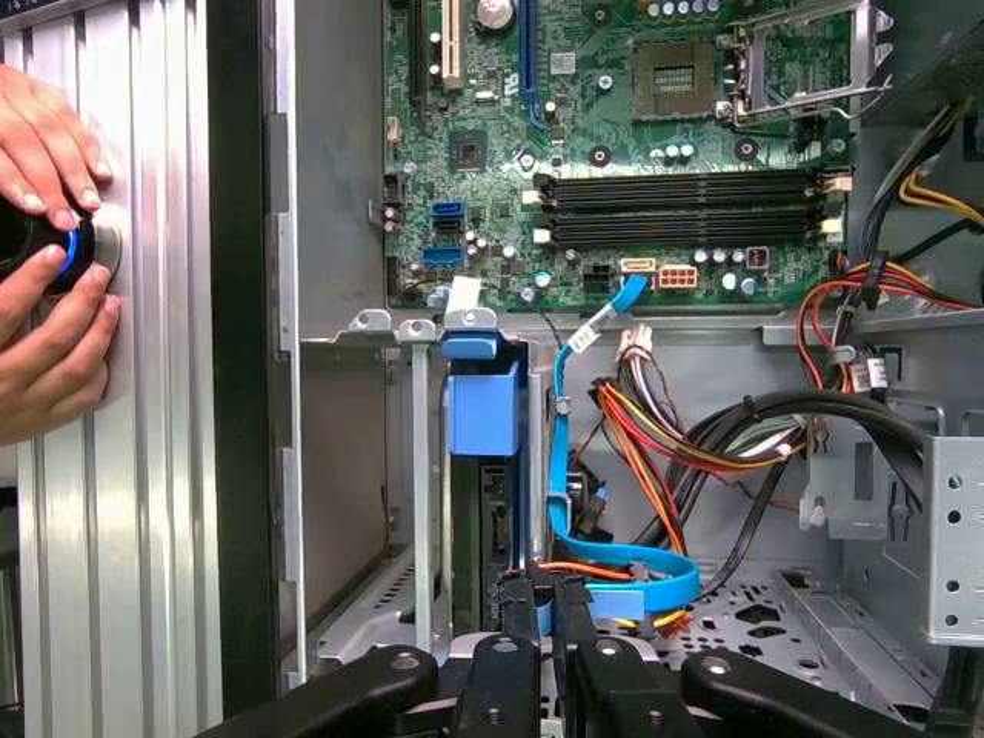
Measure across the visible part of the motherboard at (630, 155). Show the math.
Actual size ≈ 24.7 cm
Opposite edges: (386, 155), (851, 155)
Apparent size = 851 − 386 = 465 px
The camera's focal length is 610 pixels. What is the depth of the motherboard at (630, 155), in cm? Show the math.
Distance from the camera = focal length × actual size ÷ apparent size = 610 × 24.7 ÷ 465 = 32.4 cm
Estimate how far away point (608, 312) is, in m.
0.28
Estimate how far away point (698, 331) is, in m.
0.33
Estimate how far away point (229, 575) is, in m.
0.20
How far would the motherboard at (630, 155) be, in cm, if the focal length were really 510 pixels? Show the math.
Distance from the camera = focal length × actual size ÷ apparent size = 510 × 24.7 ÷ 465 = 27.1 cm
